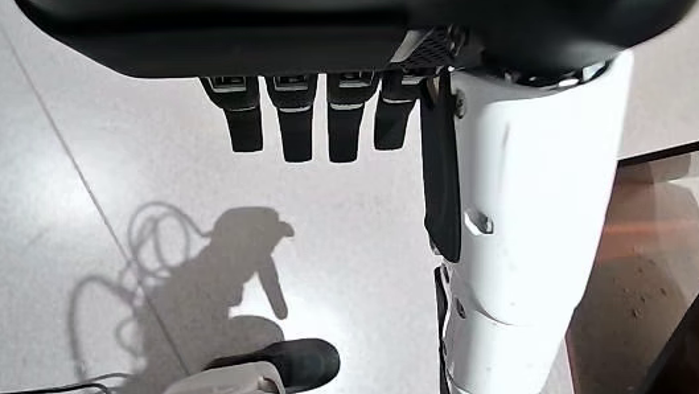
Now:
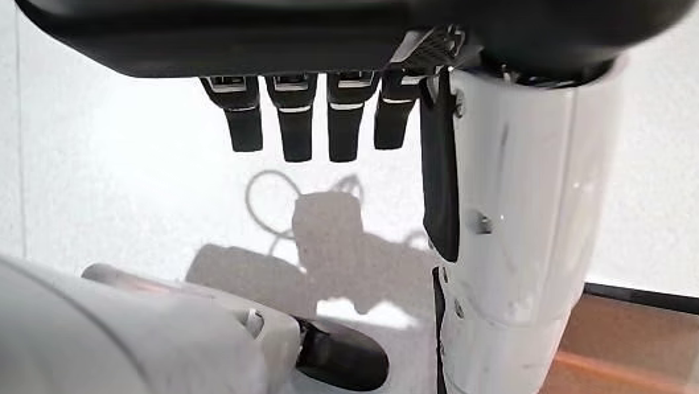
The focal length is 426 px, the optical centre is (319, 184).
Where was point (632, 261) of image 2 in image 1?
[622, 134]
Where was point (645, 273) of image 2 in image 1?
[633, 140]
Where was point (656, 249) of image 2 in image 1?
[634, 121]
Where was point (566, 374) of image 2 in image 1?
[609, 229]
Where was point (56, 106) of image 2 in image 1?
[117, 142]
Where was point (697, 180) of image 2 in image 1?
[644, 64]
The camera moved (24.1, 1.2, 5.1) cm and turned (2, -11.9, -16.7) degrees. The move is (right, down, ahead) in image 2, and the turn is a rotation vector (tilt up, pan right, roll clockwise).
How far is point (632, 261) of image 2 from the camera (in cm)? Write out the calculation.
In image 1: (622, 134)
Lens distortion: small
With the camera's turn undone = (622, 134) rotated by (-2, 11.9, 16.7) degrees = (780, 262)
Disparity in x = 780 - 632 = 148 px
Pixels from centre = 780 - 319 = 461 px
Depth = (focal length · move right - pixels from centre · move ahead) / disparity = (426 · 24.1 - 461 · 5.1) / 148 = (10266.6 - 2351.1) / 148 = 7915.5 / 148 = 53.5 cm
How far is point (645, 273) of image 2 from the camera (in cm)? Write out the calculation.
In image 1: (633, 140)
Lens distortion: small
With the camera's turn undone = (633, 140) rotated by (-2, 11.9, 16.7) degrees = (793, 273)
Disparity in x = 793 - 645 = 148 px
Pixels from centre = 793 - 319 = 474 px
Depth = (focal length · move right - pixels from centre · move ahead) / disparity = (426 · 24.1 - 474 · 5.1) / 148 = (10266.6 - 2417.4) / 148 = 7849.2 / 148 = 53.0 cm
